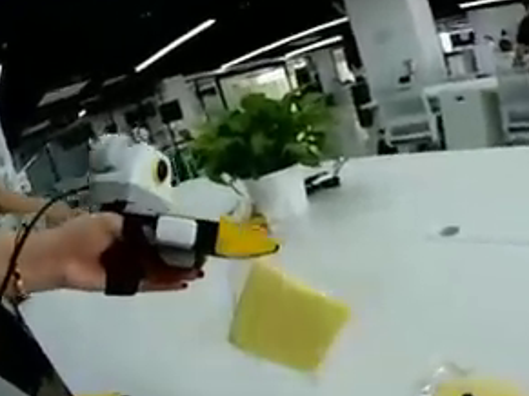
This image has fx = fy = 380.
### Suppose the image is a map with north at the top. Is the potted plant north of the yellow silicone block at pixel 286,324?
yes

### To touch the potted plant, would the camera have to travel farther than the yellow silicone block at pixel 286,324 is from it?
yes

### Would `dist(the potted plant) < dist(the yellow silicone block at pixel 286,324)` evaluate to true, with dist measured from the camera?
no

